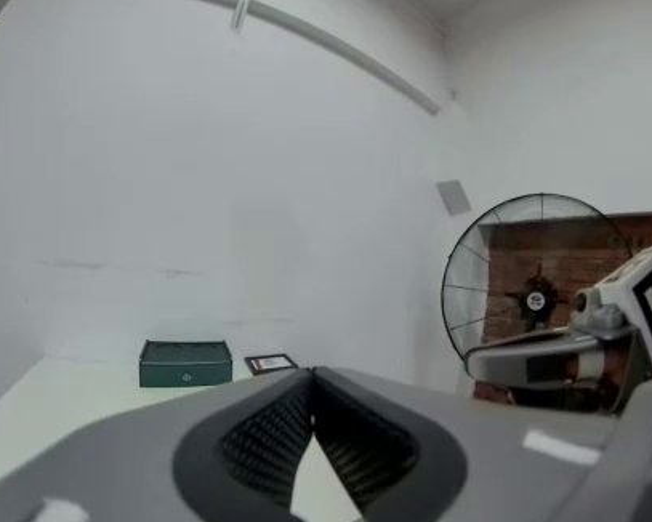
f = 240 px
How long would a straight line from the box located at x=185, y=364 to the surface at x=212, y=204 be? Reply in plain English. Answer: Close to 454 millimetres.
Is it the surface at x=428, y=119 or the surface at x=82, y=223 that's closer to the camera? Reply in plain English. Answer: The surface at x=82, y=223 is nearer the lens.
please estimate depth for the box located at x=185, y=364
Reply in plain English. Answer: About 507 millimetres from the camera.
